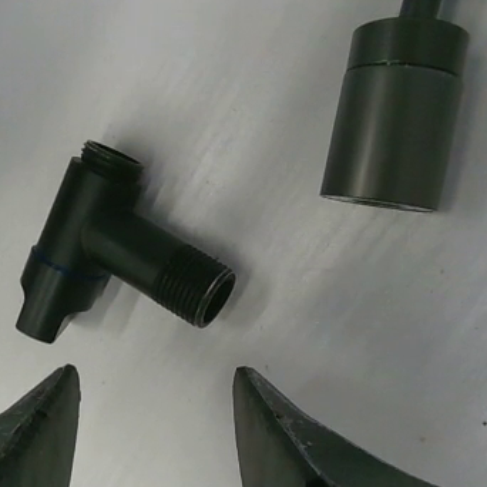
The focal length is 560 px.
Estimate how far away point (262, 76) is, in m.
0.159
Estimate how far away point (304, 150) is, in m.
0.155
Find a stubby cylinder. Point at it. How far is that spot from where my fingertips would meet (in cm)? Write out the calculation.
Where the fingertips would meet: pixel (156, 379), depth ≈ 14.9 cm
Stubby cylinder: pixel (400, 98), depth ≈ 12.2 cm
Ahead = object depth − fingertip depth = 12.2 − 14.9 = -2.7 cm
Right of the fingertips ≈ 5.4 cm
Down from the fingertips ≈ -6.5 cm
Total distance = √(ahead² + right² + down²) = √((-2.7)² + 5.4² + (-6.5)²) = 8.9 cm
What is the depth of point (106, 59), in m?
0.183
